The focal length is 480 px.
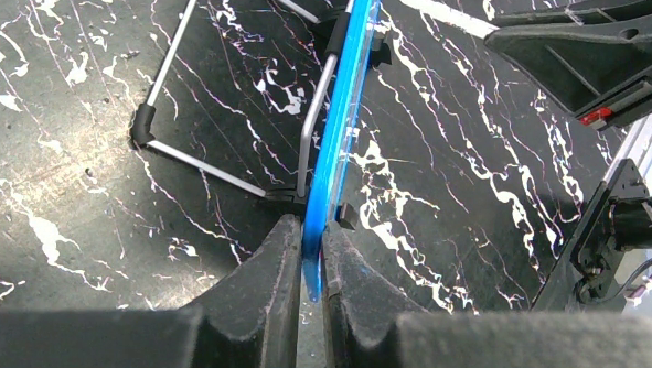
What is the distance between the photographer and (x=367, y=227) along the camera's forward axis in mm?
394

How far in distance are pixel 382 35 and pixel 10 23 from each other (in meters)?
0.284

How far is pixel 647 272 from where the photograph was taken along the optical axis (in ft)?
2.075

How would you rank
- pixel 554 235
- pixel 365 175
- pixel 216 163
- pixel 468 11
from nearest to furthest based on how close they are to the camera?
pixel 216 163, pixel 365 175, pixel 468 11, pixel 554 235

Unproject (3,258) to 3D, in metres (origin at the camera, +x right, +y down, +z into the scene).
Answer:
(-0.175, 0.041, 0.255)

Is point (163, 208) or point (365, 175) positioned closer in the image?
point (163, 208)

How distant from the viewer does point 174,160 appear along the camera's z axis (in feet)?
1.026

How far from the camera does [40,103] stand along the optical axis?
0.273m

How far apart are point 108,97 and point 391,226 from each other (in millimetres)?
239

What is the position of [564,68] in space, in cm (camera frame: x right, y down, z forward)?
(15.4, -7.4, 30.6)

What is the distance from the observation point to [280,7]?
1.217ft

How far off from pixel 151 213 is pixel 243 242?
0.216ft

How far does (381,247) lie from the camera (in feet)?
1.309

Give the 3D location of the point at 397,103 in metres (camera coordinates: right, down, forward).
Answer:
(0.064, -0.073, 0.427)

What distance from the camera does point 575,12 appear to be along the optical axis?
0.968 feet

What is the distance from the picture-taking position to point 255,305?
8.0cm

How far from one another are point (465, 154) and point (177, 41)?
0.288 meters

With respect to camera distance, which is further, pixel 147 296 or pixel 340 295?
pixel 147 296

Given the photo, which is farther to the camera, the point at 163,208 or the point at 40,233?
the point at 163,208

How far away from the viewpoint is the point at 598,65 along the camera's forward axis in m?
0.296

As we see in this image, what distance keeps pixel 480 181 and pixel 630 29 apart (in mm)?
221

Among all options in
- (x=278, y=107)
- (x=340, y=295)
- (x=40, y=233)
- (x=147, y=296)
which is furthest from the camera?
(x=278, y=107)

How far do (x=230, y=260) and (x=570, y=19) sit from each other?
0.886 feet
